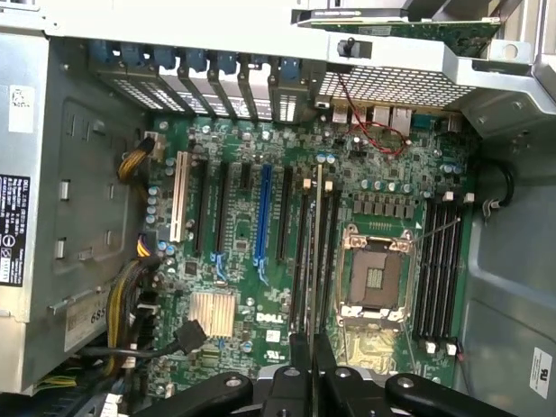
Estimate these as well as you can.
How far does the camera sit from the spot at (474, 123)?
Approx. 29.7 centimeters
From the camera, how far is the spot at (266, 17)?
Approx. 36.5 centimeters
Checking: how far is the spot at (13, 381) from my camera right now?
Approx. 20.9 centimeters
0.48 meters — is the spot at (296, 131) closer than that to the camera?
Yep
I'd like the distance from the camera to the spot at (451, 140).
Approx. 35.0 centimeters
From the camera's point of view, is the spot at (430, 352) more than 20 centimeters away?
Yep
